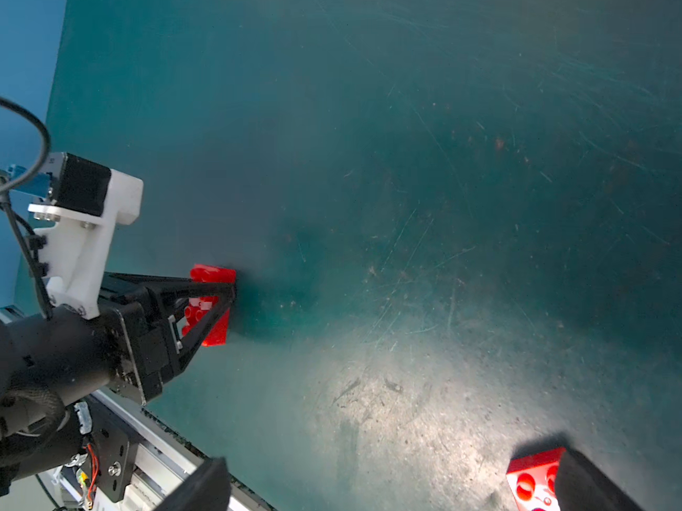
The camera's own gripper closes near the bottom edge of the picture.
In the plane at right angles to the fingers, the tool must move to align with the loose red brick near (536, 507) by 8.2 centimetres right and 9.0 centimetres down.
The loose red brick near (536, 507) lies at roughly 17.9 centimetres from the camera.
